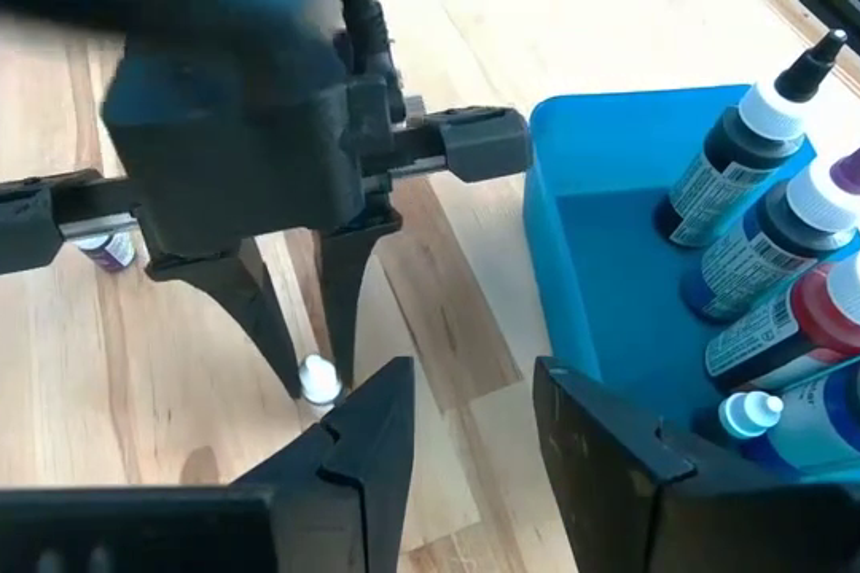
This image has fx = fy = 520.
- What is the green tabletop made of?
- It isn't green; it's light brown wood.
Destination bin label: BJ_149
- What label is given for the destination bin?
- BJ_149
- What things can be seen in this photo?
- Black grippers, a bin, several bottles and a wooden table.
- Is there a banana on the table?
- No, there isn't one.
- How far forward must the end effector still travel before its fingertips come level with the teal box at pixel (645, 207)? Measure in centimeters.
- About 19.7 centimetres.
